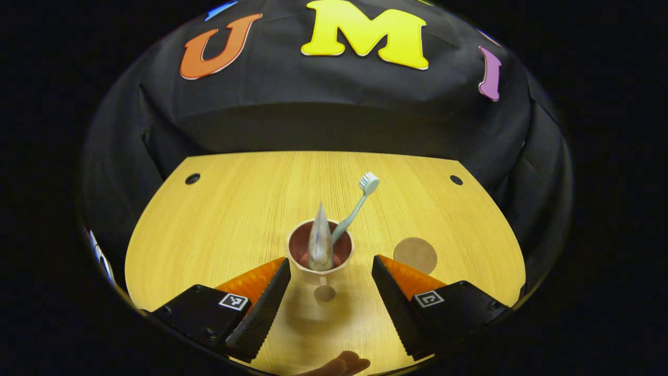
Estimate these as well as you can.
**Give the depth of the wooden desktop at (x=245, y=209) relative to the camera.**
The wooden desktop at (x=245, y=209) sits about 0.305 metres away.

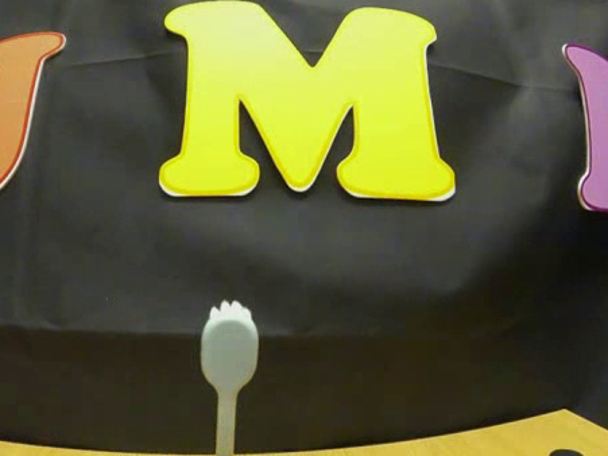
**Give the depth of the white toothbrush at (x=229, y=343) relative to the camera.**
The white toothbrush at (x=229, y=343) sits about 0.124 metres away.

